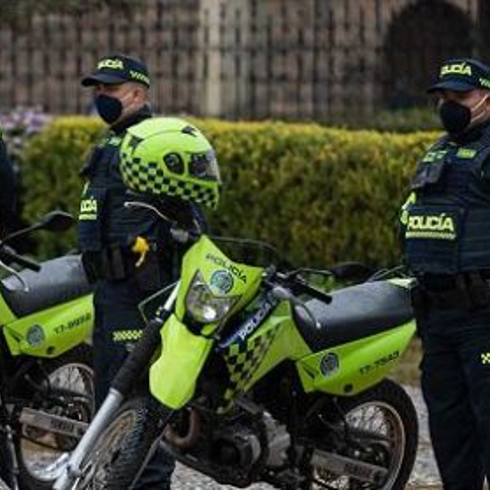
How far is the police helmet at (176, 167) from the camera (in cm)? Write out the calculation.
Edges: (118, 162), (218, 161)
Physical span ≈ 31.4 cm
Apparent span = √((218 - 118)² + (162 - 161)²) = 100 px
Focal length ≈ 5350 px
Depth = focal length × physical span / apparent span = 5350 × 31.4 / 100 = 1679.9 cm
